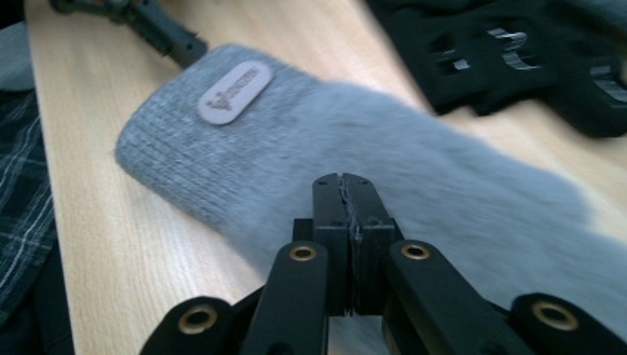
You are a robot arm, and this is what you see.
[INFO] nearer the camera, the spot at column 28, row 39 or the spot at column 188, row 86: the spot at column 188, row 86
[INFO] distance between the spot at column 28, row 39 and the spot at column 265, row 235: 9.1in
[INFO] viewer distance to the spot at column 521, row 141: 5.7in
[INFO] the spot at column 265, row 235 depth estimate: 4.0in
